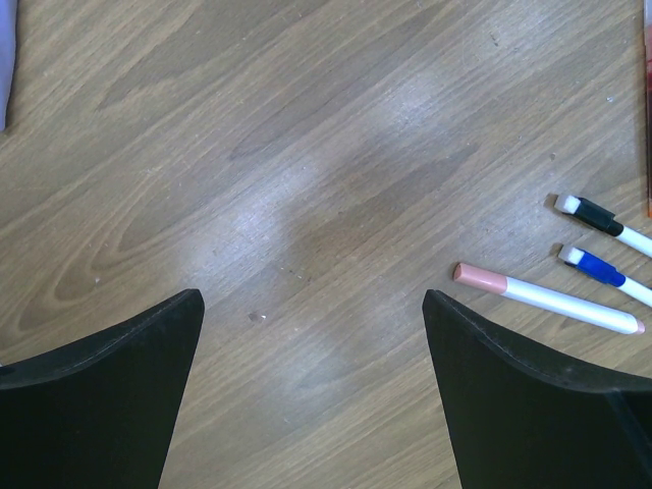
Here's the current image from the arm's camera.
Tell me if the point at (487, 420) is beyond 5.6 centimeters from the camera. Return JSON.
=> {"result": true}
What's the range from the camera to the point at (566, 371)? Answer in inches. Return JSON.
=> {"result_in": 2.9}
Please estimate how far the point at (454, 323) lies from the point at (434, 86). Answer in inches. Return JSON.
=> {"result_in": 6.8}
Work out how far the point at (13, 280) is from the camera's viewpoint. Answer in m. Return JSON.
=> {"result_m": 0.265}
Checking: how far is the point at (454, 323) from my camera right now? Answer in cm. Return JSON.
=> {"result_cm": 11.4}
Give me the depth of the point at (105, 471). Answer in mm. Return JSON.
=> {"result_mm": 86}
